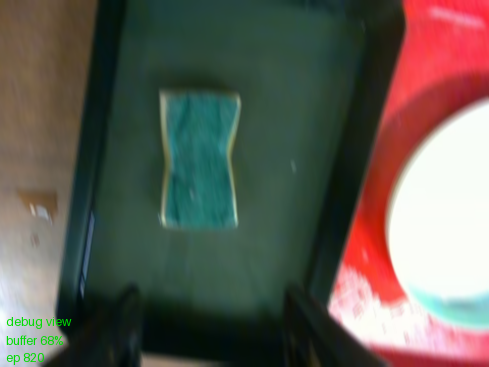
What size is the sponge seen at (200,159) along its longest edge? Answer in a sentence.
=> It comes to about 9.2 cm.
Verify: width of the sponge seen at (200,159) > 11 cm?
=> no
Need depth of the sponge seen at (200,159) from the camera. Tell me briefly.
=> 22.4 cm or so.
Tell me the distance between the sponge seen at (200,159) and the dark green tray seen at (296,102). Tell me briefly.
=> About 8.7 cm apart.
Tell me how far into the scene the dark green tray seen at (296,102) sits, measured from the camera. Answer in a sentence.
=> It's 24.6 cm away.
